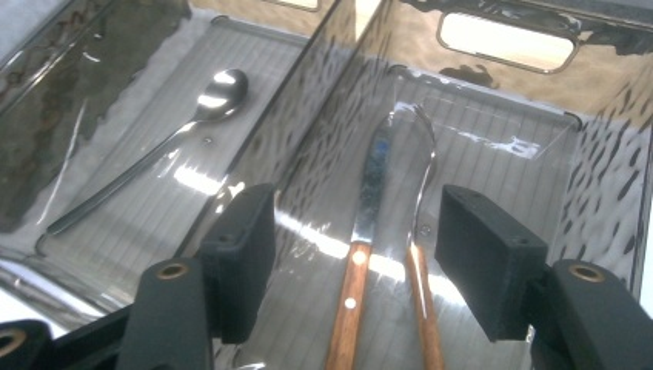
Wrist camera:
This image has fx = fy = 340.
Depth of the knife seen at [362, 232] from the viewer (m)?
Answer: 0.217 meters
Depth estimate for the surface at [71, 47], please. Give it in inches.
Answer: 9.5 inches
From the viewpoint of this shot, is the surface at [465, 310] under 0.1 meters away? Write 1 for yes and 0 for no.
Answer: 0
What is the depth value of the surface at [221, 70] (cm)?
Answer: 29.7 centimeters
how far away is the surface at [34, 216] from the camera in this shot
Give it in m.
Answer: 0.254 meters
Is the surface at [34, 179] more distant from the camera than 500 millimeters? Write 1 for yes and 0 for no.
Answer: 0
